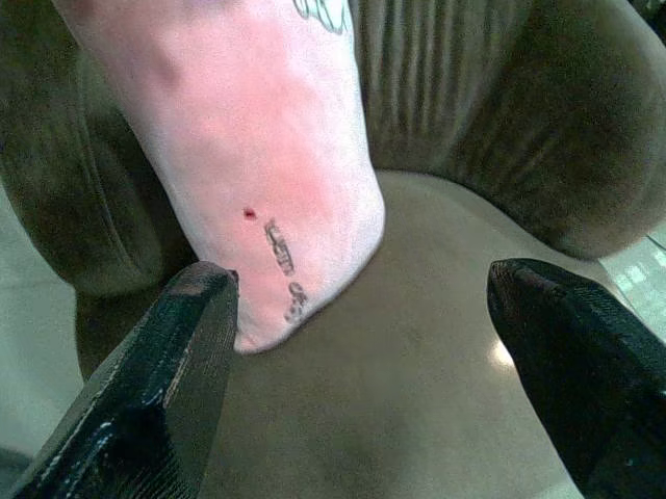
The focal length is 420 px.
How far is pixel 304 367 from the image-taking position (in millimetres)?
416

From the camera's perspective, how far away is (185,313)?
71mm

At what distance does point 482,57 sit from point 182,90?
0.445 metres

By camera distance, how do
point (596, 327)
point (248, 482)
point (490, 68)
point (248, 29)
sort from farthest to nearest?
point (490, 68), point (248, 482), point (248, 29), point (596, 327)

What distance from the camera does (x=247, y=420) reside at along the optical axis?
38.5 centimetres

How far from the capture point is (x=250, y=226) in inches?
14.13

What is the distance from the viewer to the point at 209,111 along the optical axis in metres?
0.302

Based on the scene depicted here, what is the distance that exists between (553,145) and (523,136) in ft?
0.134

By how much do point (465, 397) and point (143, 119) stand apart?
384 mm

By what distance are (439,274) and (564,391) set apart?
45.5cm

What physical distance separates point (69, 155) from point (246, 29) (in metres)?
0.174

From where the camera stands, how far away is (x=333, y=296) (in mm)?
455

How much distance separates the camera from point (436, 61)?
0.571 metres

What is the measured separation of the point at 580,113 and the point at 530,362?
1.915 ft

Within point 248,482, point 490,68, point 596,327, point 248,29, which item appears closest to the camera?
point 596,327

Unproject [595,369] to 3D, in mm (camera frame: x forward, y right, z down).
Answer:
(66, 41, 19)

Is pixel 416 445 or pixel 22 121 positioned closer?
pixel 22 121

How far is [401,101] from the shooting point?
1.935ft

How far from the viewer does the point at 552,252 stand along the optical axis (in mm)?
625

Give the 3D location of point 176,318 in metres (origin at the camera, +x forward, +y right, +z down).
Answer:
(0.070, -0.026, 0.012)

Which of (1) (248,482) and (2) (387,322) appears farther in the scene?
(2) (387,322)

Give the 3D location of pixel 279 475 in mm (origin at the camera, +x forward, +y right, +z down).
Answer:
(367, -46, 198)
